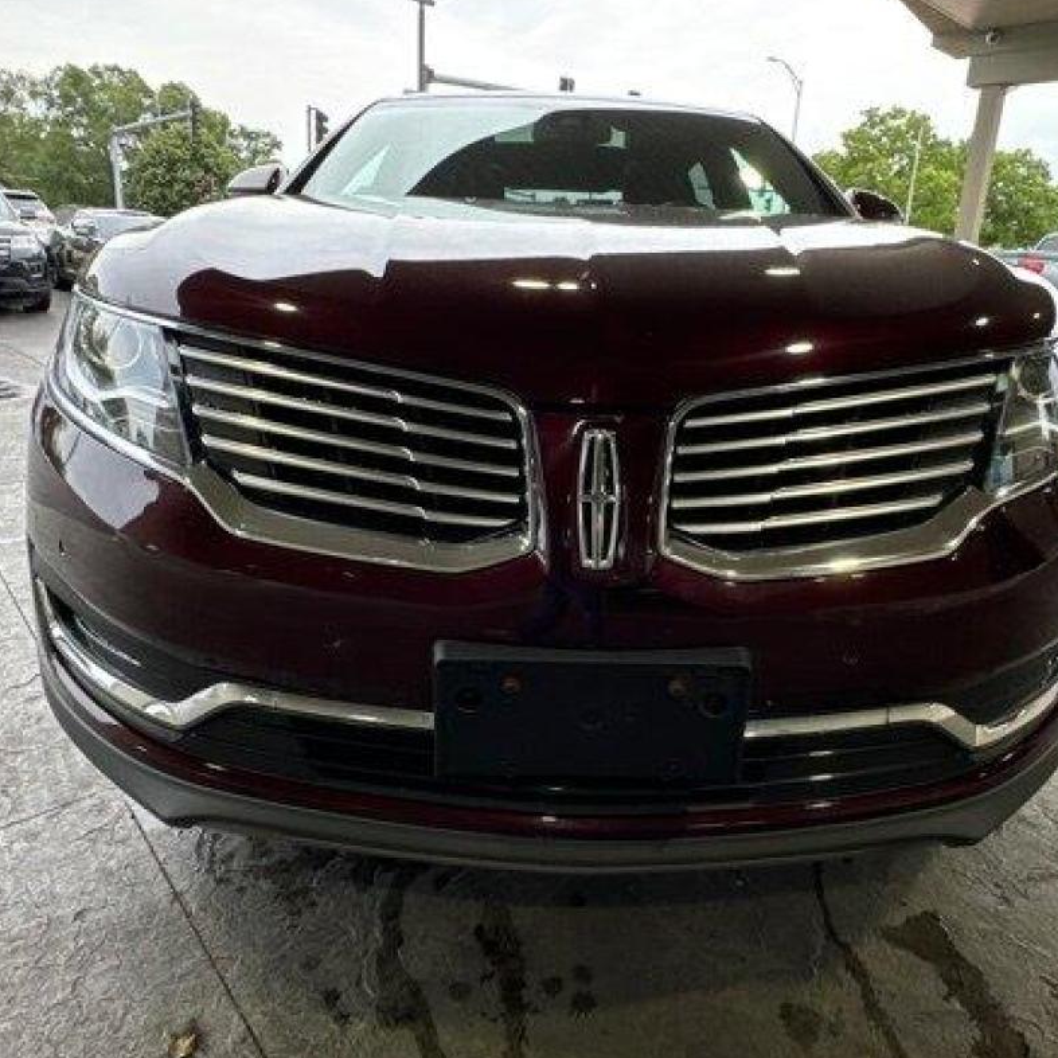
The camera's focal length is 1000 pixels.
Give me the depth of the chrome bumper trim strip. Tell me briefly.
I'd say 5.1 ft.
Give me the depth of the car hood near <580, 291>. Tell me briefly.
I'd say 5.5 ft.
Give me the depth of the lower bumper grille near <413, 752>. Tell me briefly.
I'd say 5.2 ft.
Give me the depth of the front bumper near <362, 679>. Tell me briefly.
I'd say 5.1 ft.
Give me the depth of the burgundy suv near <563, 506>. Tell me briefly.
I'd say 5.1 ft.
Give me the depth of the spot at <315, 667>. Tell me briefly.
I'd say 5.1 ft.
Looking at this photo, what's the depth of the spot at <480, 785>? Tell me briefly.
Depth: 5.2 ft.
